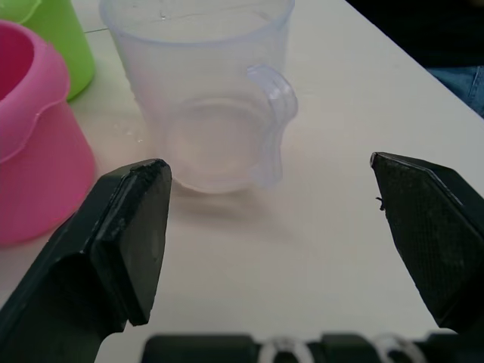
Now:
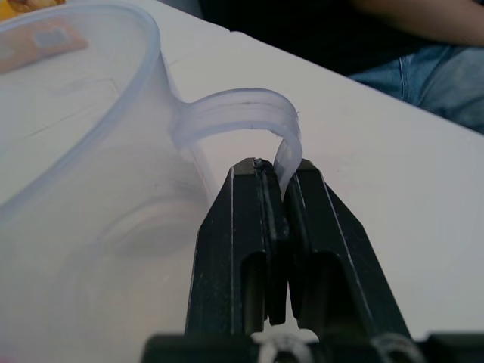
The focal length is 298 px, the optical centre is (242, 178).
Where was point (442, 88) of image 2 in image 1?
out of view
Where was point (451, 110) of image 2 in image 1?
out of view
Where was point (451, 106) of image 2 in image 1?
out of view
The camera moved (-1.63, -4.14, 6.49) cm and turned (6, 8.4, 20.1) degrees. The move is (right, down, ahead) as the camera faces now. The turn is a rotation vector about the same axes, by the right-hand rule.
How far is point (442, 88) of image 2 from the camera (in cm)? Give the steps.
Same point in image 1: out of view, so can't triangulate
Depth by eye ≈ 54.0 cm
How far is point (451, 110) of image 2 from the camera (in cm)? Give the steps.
Same point in image 1: out of view, so can't triangulate
Depth by eye ≈ 53.4 cm
